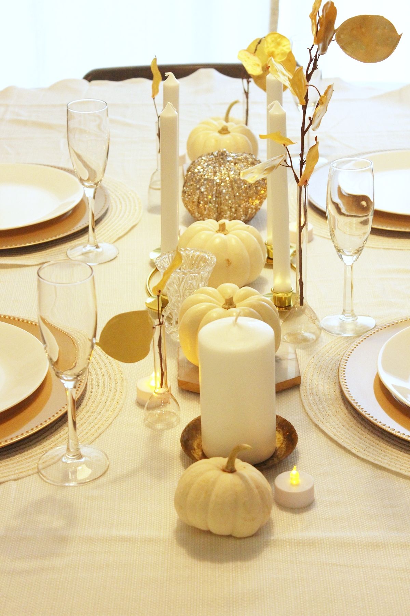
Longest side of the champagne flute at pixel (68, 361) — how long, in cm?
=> ~19.1cm
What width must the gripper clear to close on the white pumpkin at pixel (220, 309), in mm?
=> ~95mm
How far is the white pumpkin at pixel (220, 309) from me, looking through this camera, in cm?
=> ~105.7cm
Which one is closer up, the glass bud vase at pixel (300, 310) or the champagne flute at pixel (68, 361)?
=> the champagne flute
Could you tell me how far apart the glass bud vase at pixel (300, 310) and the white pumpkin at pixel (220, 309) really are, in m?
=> ~0.139m
